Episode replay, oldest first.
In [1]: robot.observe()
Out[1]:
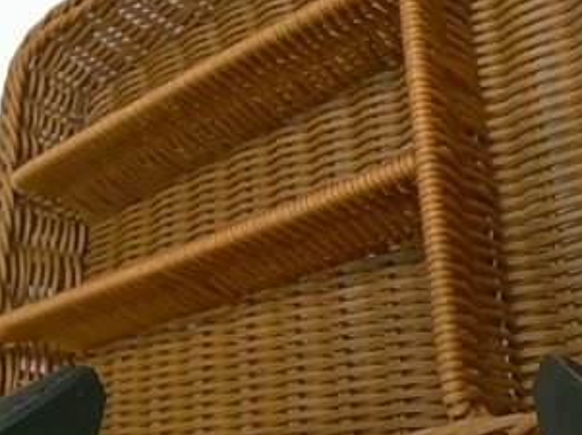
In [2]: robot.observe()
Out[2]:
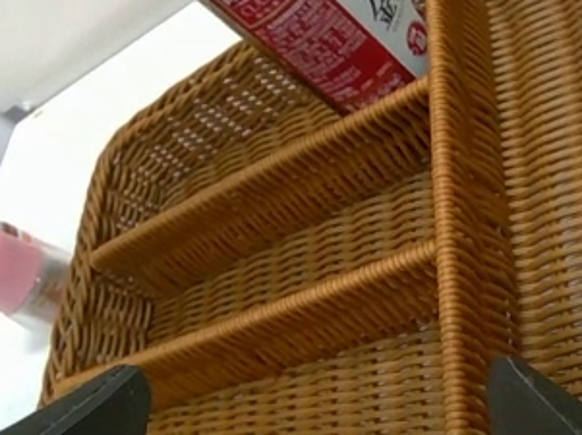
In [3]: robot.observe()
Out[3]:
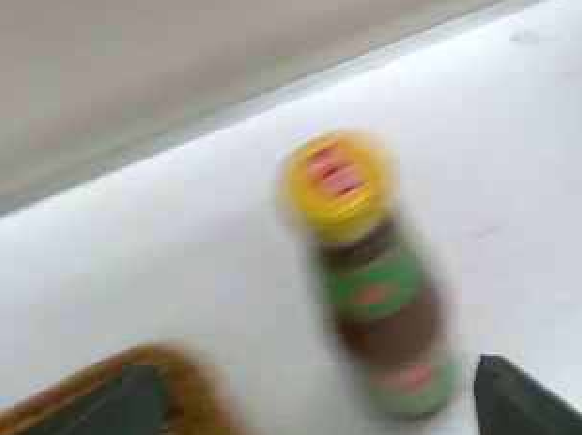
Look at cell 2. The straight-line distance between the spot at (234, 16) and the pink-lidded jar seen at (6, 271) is 24.6 cm.
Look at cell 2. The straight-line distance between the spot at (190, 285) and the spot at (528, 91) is 23.5 cm.
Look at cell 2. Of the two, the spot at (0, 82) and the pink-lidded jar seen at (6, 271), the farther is the spot at (0, 82).
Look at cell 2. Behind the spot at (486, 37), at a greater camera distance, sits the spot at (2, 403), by 23.5 cm.
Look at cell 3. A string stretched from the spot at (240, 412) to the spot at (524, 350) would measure 15.1 cm.
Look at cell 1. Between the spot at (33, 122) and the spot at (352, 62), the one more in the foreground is the spot at (352, 62).
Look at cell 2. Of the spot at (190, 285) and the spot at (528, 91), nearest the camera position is the spot at (528, 91).
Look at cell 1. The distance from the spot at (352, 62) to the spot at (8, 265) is 21.1 cm.
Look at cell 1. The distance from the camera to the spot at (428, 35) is 26.3 cm.
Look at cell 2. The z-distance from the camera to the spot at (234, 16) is 31.0 cm.
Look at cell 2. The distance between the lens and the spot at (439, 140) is 29.6 cm.
